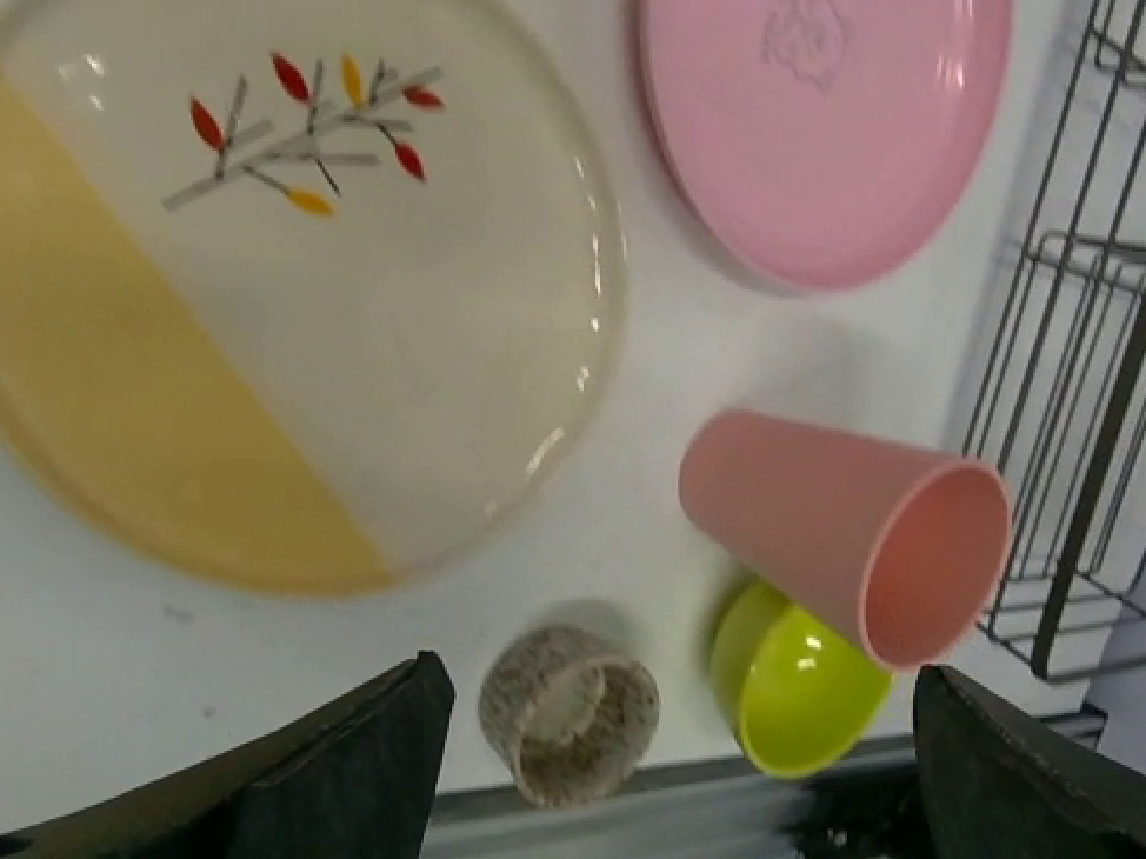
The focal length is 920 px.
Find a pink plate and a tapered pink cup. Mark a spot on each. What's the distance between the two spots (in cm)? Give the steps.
Pink plate: pixel (820, 121), depth: about 39.1 cm
Tapered pink cup: pixel (876, 533), depth: about 32.3 cm
Gap in the image plane: about 17.9 cm
Depth gap = 39.1 - 32.3 = 6.8 cm
Distance = sqrt(gap in the image plane^2 + depth gap^2) = sqrt(17.9^2 + 6.8^2) = 19.1 cm
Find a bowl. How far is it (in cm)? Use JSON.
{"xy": [798, 693], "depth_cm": 49.1}
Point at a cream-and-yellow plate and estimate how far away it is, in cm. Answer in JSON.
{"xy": [297, 243], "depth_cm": 28.1}
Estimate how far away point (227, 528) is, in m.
0.299
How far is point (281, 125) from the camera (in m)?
0.267
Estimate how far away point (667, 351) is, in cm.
39.0
